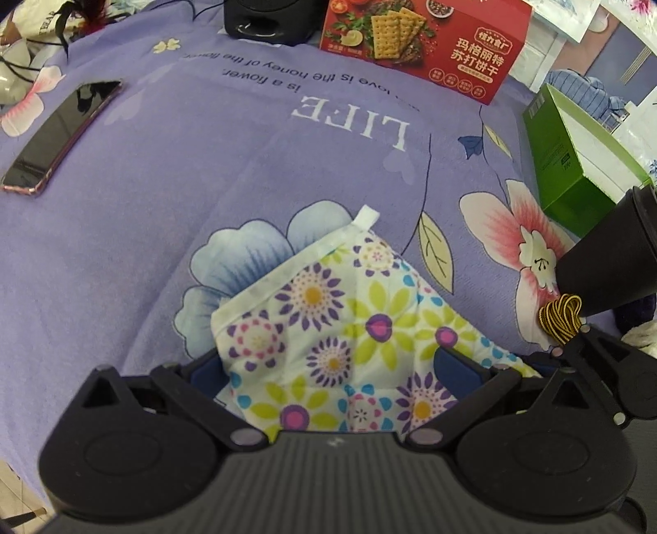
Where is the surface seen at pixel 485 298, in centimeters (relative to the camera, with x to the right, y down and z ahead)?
(10.1, 1.8, 19.2)

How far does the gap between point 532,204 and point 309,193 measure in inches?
8.49

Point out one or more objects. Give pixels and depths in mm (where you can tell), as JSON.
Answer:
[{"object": "dark phone", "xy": [61, 136]}, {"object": "purple flowered bedsheet", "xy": [164, 197], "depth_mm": 173}, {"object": "red cracker box", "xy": [427, 44], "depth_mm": 274}, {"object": "black speaker", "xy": [267, 18], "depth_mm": 268}, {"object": "open green box", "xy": [575, 151], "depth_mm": 217}, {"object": "quilted floral oven mitt", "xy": [337, 328], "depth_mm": 139}]

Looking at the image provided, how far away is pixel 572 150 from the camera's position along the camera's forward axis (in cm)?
22.2

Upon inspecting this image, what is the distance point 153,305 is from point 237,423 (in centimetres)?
11.1

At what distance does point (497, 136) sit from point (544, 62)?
0.245m

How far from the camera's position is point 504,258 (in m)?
0.212

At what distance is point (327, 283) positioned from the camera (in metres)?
0.149

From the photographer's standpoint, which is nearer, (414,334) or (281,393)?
(281,393)

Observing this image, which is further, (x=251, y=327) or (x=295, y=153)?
(x=295, y=153)

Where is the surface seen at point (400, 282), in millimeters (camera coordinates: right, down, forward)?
(33, 6, 160)

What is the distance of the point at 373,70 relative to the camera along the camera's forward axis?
0.964 feet

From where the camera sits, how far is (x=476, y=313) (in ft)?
0.607

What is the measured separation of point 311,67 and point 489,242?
0.249 m

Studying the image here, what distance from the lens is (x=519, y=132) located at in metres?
0.311

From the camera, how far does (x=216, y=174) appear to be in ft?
0.622

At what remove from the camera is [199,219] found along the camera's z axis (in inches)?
6.78

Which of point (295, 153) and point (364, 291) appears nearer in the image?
point (364, 291)
